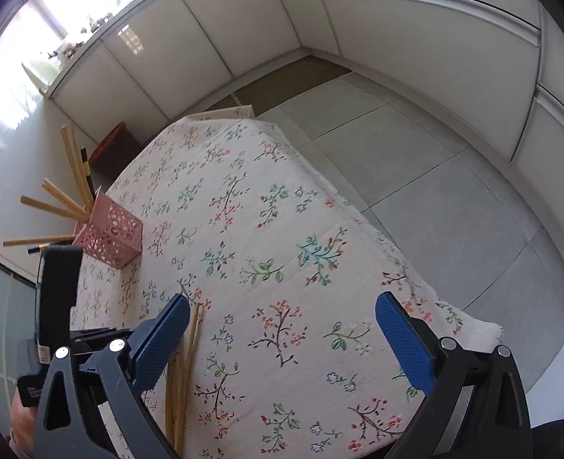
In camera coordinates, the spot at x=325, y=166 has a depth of 592mm.
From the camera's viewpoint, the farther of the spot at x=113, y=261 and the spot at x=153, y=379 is the spot at x=113, y=261.
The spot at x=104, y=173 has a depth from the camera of 826mm.
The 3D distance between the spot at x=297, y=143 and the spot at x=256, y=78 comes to 678mm.
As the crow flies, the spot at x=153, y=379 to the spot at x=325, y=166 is 598mm.
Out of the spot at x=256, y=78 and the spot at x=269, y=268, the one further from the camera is the spot at x=256, y=78.
